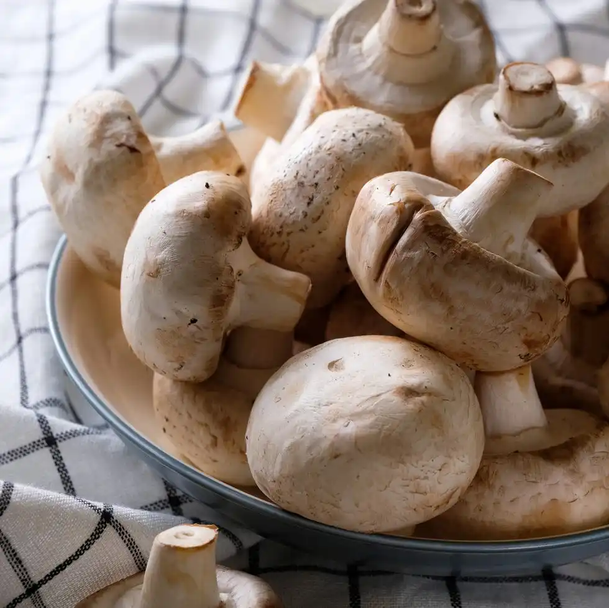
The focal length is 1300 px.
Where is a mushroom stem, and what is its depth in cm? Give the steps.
Pixel: (499, 208)
Edges: (467, 238), (536, 173)
Size in the image = sqrt((536 - 467)^2 + (238 - 173)^2) = 95 px
True size: about 2.2 cm
Depth = focal length * true size / size in the image = 1300 * 2.2 / 95 = 30.1 cm
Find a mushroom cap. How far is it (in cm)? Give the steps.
Pixel: (366, 434)
Edges: (245, 442), (482, 427)
Size in the image = sqrt((482 - 245)^2 + (442 - 427)^2) = 237 px
True size: about 5.4 cm
Depth = focal length * true size / size in the image = 1300 * 5.4 / 237 = 29.6 cm
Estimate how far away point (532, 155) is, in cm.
32.7
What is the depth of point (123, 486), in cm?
35.9
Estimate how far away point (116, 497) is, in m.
0.357
